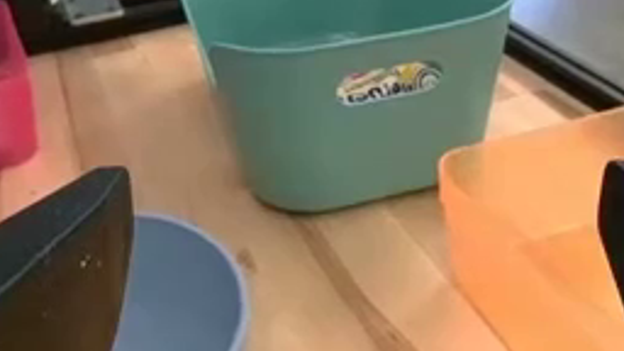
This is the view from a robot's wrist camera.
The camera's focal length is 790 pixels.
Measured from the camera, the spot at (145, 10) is 762 mm away.
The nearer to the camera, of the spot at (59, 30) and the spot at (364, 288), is the spot at (364, 288).
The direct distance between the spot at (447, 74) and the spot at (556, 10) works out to 2696 mm.
